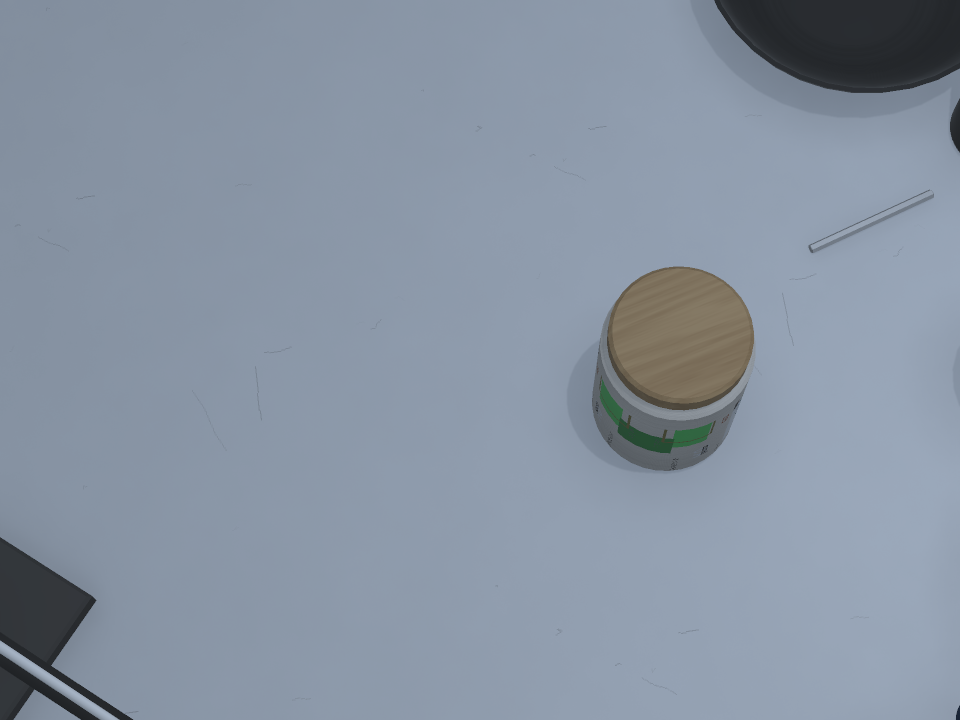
<question>From the camera's point of view, is the jar near 672,368 or pixel 831,80 farther away?</question>
<answer>Pixel 831,80</answer>
<question>Compute the depth of pixel 947,271 in camera coordinates. Roughly is fine.</question>
<answer>108 centimeters</answer>
<question>What is the depth value of pixel 691,322? Roughly is fine.</question>
<answer>94 centimeters</answer>
<question>what is distance between pixel 807,285 and the jar near 672,368
Roughly is fine.</question>
<answer>17 centimeters</answer>
